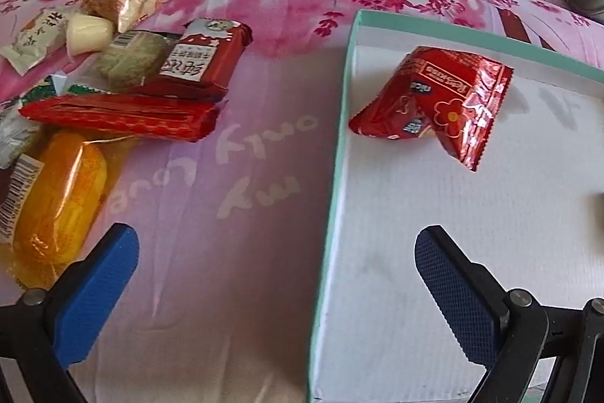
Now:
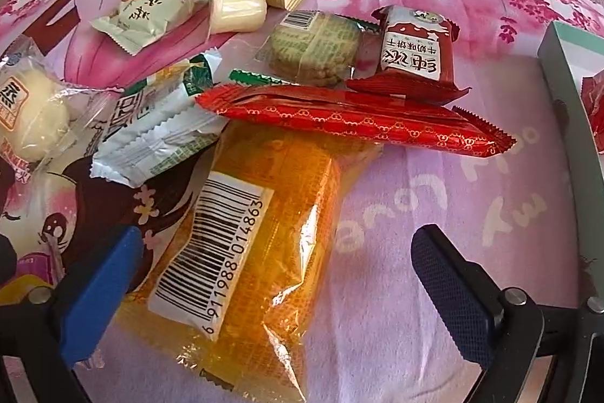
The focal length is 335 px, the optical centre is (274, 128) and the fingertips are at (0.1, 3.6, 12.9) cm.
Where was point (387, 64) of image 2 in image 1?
[161, 72]
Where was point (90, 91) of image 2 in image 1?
out of view
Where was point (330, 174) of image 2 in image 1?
[86, 156]
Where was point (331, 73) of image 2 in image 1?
[133, 82]
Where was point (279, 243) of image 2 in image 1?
[44, 197]
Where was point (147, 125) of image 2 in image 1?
[1, 127]
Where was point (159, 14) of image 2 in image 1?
[42, 41]
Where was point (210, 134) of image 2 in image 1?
[36, 131]
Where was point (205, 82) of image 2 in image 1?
[48, 95]
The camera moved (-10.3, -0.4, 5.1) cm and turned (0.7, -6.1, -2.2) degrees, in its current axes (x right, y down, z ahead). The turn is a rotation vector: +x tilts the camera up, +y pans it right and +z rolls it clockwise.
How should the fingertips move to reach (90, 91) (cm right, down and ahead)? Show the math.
Same point in image 1: out of view, so can't triangulate
Estimated depth ≈ 18.7 cm
Right of the camera ≈ -11.6 cm
Down from the camera ≈ -2.3 cm
From the fingertips = (right, down, depth) − fingertips = (-11.6, -2.3, 18.7) − (0.1, 3.6, 12.9) = (-11.7, -5.9, 5.8) cm
Would the fingertips close on that exact spot? no
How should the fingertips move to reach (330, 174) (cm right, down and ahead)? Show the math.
Same point in image 1: (86, 156)
Lens distortion: too large to triangulate
Estimated depth ≈ 11.2 cm
Right of the camera = (x − centre x) × depth / focal length = (330 − 274) × 11.2 / 335 = 1.9 cm
Down from the camera = (y − centre y) × depth / focal length = (174 − 128) × 11.2 / 335 = 1.5 cm
From the fingertips = (right, down, depth) − fingertips = (1.9, 1.5, 11.2) − (0.1, 3.6, 12.9) = (1.8, -2.1, -1.7) cm
Would the fingertips close on that exact spot? no
